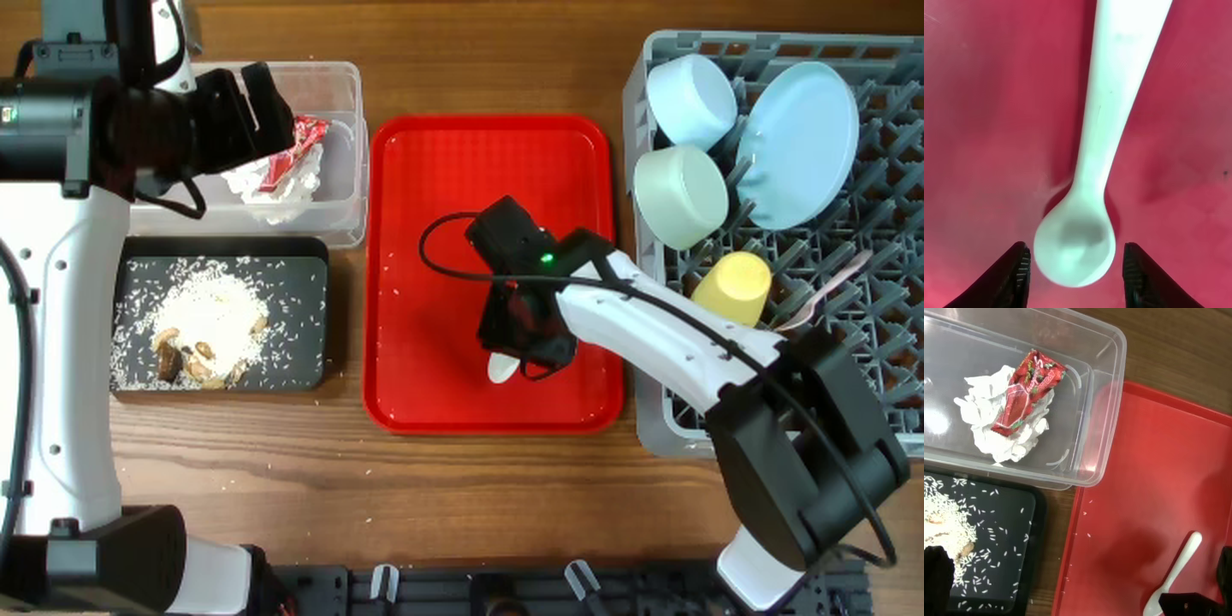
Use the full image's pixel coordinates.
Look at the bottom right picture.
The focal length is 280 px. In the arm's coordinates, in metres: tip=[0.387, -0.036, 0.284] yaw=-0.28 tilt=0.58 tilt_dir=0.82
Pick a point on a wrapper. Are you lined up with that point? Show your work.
Wrapper: at (1025, 389)
Going straight down, the gripper lands at: (1021, 499)
Offset right in the image ≈ 0.000 m
Offset up in the image ≈ 0.138 m
Image right, in the arm's axes = (cos(yaw), sin(yaw)) = (cos(-0.28), sin(-0.28)) = (0.961, -0.276)
Image up, in the arm's axes = (-sin(yaw), cos(yaw)) = (0.276, 0.961)
Move = offset right * image right + offset up * image up = 0.000 * (0.961, -0.276) + 0.138 * (0.276, 0.961) = (0.038, 0.133) m
Target = tip + move = (0.387, -0.036) + (0.038, 0.133) = (0.425, 0.097) m
Distance to move = sqrt(0.038^2 + 0.133^2) = 0.138 m
Lined up (within 0.02 m)? 0.138 >= 0.02, so no
